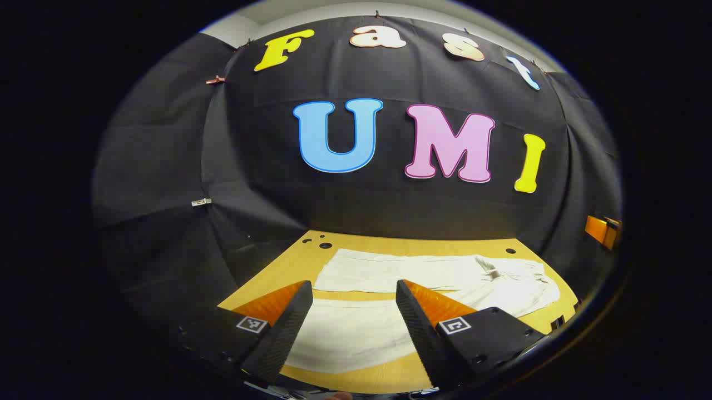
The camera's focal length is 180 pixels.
Input: What's farther from the viewpoint: the point at (312, 190) or the point at (312, 90)?
Output: point at (312, 190)
Input: What's farther from the viewpoint: the point at (495, 223) or the point at (436, 118)?
Output: point at (495, 223)
Input: Tell me if the point at (436, 256) is nearer to the camera than 40 in. Reply YES or NO.
Output: YES
Input: From the camera, how far is the point at (439, 195)? Answer in inches.
Output: 23.9
Input: what is distance of the point at (504, 191) to the camera
Answer in inches.
Output: 21.0
Input: What's the spatial distance between the point at (439, 195) and the point at (312, 90)? Answer in inches.
Output: 25.6
Input: What is the Euclidean distance between the point at (436, 118) and the point at (495, 223)? Answer in inches.
Output: 21.9
Input: Give the 3D distance separating the point at (504, 191) and the point at (436, 256). Answer in inches.
Output: 16.4
